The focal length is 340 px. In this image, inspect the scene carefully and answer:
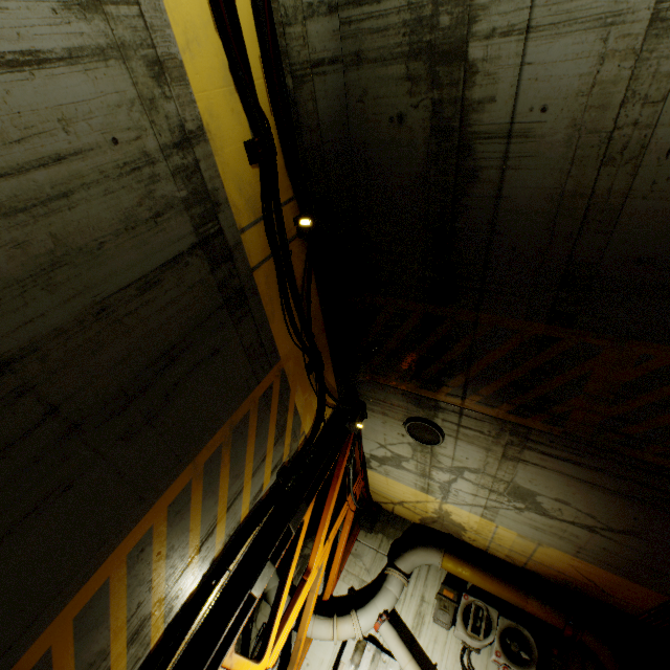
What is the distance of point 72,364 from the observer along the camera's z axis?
7.51 ft

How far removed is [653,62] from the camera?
2582 mm

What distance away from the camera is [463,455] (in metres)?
6.86

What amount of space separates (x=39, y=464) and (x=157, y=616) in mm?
2421

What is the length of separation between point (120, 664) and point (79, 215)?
4081mm

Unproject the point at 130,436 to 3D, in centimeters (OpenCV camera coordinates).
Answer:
(-170, 84, 278)

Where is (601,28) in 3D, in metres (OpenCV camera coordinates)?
(2.07, -2.38, 2.60)

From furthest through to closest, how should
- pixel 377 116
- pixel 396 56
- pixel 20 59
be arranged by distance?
pixel 377 116, pixel 396 56, pixel 20 59

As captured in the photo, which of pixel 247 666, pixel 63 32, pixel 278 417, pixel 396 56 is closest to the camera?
pixel 63 32

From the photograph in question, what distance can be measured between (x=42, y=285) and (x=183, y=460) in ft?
6.71

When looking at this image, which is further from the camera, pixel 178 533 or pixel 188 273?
pixel 178 533

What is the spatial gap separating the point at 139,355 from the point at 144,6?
7.87ft

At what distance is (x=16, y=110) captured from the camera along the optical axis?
179 cm

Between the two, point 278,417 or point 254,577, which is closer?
point 278,417

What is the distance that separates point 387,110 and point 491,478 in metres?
6.84

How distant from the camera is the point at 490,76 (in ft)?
10.1

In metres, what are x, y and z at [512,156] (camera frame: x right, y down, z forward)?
(1.79, -1.80, 3.37)

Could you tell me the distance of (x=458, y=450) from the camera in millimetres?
6840

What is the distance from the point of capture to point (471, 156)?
354 centimetres

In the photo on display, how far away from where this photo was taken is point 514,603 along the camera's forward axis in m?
8.03

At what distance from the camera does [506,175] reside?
11.5ft

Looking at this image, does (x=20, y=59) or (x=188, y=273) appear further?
(x=188, y=273)

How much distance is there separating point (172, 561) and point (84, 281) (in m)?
3.02
